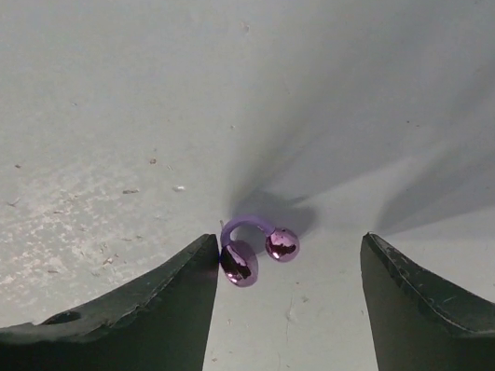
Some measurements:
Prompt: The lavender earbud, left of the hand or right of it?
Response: left

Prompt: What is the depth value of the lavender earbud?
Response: 6.0 inches

